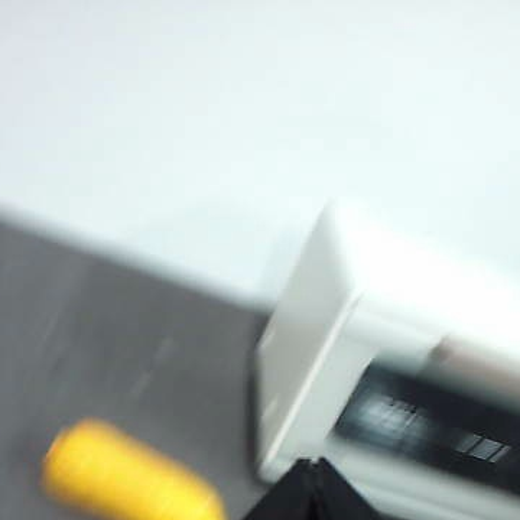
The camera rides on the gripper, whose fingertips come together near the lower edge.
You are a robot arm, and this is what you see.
The left-right offset of the oven at (473, 403) with respect to the end effector is 13.1 cm to the right.
The off-center distance of the corn cob at (133, 483) from the gripper centerline is 12.5 cm to the left.
For the fingertips to be even with the corn cob at (133, 483), the arm must advance 29.1 cm.
